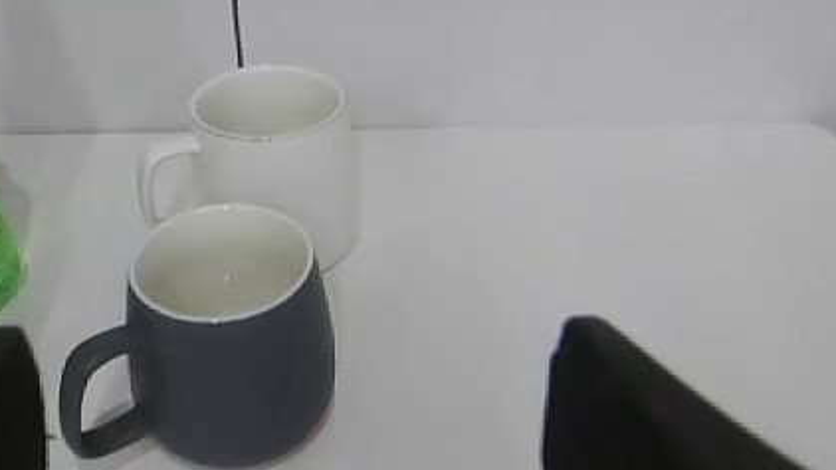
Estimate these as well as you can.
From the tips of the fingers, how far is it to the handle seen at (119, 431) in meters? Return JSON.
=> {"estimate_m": 0.301}
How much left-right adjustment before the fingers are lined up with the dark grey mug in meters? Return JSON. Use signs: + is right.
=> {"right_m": -0.023}
